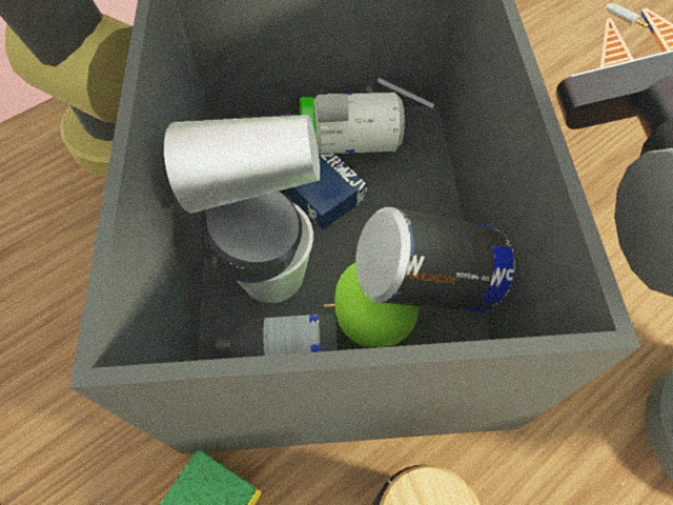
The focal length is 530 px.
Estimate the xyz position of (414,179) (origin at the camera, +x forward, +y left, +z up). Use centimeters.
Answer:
(60.6, -8.9, 8.3)

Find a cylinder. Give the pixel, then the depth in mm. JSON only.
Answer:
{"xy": [332, 108], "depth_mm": 514}

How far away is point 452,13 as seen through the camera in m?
0.548

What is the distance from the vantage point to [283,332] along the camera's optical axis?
1.533ft

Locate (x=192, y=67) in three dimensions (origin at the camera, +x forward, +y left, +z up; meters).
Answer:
(0.568, 0.153, 0.197)

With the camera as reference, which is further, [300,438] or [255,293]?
[255,293]

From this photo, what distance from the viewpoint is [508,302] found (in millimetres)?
454

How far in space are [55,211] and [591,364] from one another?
55.3 centimetres

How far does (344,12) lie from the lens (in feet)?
1.764

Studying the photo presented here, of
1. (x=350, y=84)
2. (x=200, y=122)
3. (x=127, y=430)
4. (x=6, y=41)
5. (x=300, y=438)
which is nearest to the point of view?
(x=200, y=122)

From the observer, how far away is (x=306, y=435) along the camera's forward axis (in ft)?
1.410

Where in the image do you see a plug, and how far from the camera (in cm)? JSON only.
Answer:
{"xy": [625, 15], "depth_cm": 50.5}

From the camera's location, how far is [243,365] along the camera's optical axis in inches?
11.00

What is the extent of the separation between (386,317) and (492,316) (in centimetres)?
11.7

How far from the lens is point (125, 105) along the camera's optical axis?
37.1 centimetres

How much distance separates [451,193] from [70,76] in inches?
15.82

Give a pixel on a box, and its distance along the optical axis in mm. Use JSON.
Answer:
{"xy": [330, 192], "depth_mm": 564}

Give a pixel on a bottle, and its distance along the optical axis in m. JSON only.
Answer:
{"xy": [279, 337], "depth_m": 0.466}

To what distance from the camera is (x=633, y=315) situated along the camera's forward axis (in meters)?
0.526

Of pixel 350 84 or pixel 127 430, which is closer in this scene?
pixel 127 430

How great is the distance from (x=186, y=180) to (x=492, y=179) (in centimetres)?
26.3
